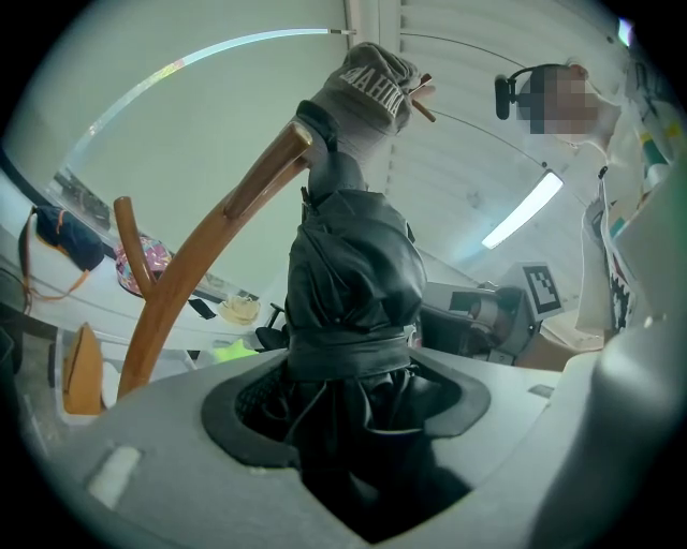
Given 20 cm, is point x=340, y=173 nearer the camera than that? yes
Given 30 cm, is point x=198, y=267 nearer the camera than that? yes
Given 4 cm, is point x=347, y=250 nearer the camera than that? no
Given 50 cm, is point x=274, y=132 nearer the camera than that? no
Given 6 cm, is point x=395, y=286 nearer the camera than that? no
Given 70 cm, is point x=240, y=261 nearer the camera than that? no
